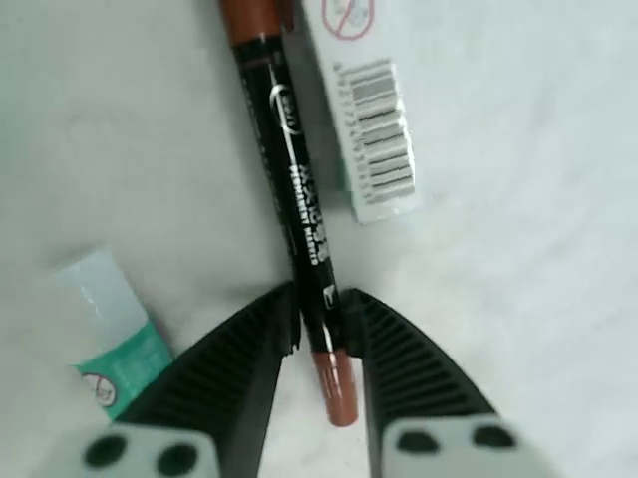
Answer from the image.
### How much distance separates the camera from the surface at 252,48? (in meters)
Its depth is about 0.108 m.

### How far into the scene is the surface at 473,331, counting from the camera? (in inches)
Approximately 5.8 in.

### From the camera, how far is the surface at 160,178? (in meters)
I'd say 0.128 m.

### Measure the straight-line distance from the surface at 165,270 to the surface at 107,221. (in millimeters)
It comes to 22 mm.

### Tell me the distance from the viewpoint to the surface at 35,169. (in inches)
Approximately 4.9 in.

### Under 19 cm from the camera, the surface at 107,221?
yes

